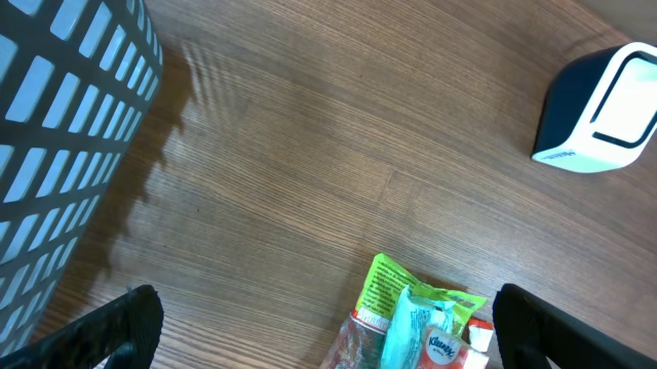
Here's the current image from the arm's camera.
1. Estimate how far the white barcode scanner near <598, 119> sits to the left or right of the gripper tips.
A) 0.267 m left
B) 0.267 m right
B
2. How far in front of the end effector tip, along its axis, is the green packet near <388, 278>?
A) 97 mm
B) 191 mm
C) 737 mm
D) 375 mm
B
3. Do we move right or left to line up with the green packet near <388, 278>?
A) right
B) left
A
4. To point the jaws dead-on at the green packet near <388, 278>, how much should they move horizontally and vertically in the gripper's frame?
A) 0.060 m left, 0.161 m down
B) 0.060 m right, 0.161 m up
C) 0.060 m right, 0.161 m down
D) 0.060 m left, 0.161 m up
C
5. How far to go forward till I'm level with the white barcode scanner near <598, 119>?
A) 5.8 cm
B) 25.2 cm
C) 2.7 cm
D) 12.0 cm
B
